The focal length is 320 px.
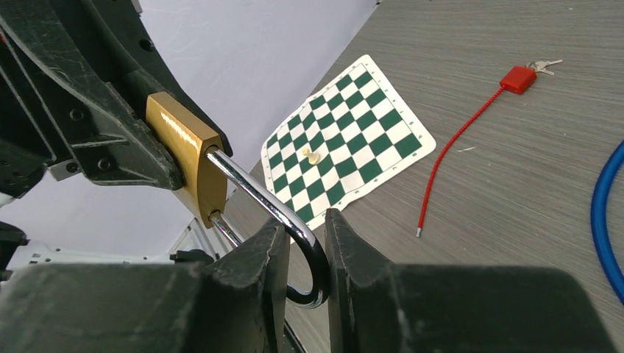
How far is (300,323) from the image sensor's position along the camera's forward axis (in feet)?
1.601

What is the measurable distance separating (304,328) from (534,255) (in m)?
0.323

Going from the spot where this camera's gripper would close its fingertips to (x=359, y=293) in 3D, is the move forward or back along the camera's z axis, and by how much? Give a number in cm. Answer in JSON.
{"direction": "back", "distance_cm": 10.6}

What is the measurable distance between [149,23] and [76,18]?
530 mm

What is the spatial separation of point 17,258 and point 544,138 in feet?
2.254

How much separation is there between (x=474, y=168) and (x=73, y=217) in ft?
2.549

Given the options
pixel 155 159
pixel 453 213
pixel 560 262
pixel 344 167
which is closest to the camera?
pixel 155 159

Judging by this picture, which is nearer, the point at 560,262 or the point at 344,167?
the point at 560,262

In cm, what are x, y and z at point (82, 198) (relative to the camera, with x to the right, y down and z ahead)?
(-49.1, 4.5, 66.7)

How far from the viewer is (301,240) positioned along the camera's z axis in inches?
4.57

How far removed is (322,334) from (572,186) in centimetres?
36.6

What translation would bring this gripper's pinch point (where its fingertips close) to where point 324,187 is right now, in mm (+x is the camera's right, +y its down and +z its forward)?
(24, 3, 442)

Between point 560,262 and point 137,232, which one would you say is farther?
point 137,232

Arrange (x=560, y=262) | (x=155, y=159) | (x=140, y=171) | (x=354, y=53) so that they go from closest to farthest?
(x=155, y=159), (x=140, y=171), (x=560, y=262), (x=354, y=53)

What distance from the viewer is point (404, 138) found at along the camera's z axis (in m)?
0.532

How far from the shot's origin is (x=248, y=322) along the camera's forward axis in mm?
54

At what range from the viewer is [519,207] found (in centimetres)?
37.7

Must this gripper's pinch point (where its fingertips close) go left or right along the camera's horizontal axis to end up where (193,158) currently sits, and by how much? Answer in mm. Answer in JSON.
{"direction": "left", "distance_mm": 48}

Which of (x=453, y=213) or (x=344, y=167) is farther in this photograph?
(x=344, y=167)

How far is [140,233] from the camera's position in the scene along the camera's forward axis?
76.7 cm

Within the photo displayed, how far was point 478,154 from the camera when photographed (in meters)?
0.440

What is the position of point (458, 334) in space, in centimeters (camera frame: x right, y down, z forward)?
(1.4, 1.5, 3.0)

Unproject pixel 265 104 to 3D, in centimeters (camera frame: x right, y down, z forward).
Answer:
(-12.4, -18.5, 81.0)

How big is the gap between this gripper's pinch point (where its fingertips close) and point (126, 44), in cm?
13.0

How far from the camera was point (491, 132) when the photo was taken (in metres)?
0.443

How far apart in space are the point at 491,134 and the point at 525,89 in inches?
3.05

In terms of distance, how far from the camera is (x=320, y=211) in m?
0.573
